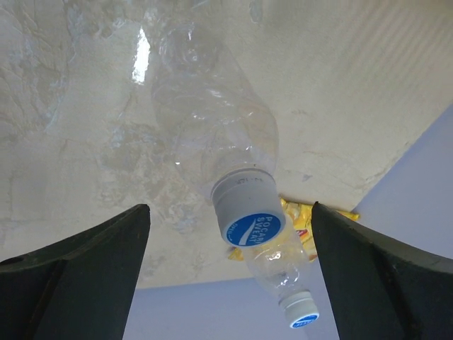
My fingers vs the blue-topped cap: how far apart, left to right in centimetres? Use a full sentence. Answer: The arm's lateral step to align the jaws with the blue-topped cap is 6 cm right.
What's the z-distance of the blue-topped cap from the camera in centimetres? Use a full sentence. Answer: Looking through the camera, the blue-topped cap is about 25 cm away.
